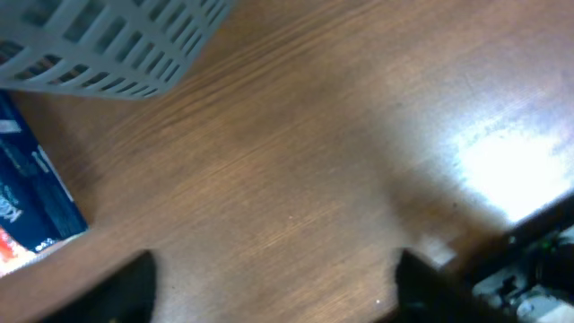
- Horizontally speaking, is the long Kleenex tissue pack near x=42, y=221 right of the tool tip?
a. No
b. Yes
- a.
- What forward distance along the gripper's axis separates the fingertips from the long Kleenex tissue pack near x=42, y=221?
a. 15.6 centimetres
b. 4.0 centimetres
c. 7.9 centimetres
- a.
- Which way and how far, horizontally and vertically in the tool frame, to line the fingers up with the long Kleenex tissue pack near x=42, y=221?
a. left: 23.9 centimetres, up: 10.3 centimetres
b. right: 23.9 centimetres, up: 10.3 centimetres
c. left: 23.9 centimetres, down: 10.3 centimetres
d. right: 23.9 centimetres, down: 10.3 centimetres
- c.
